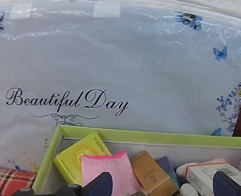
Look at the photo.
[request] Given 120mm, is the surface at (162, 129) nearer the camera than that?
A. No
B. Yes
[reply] A.
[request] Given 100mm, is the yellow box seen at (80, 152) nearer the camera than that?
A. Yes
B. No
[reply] B.
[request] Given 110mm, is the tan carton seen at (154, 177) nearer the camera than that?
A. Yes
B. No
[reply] B.
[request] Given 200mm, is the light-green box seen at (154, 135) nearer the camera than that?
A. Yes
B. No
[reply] B.
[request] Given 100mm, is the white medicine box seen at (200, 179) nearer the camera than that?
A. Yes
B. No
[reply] B.
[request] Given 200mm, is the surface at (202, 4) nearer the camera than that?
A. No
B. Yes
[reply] A.
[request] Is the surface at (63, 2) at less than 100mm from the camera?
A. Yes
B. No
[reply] B.
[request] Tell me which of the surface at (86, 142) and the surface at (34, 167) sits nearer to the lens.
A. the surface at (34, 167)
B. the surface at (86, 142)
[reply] B.
